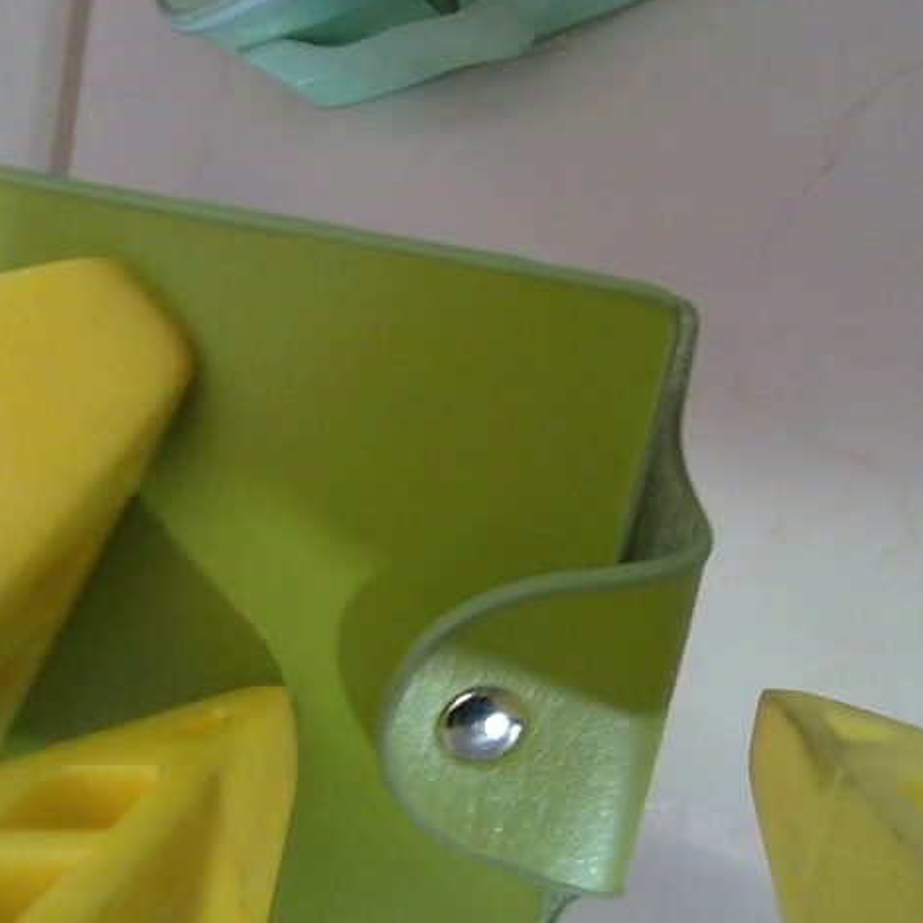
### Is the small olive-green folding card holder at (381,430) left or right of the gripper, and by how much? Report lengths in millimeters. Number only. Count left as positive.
15

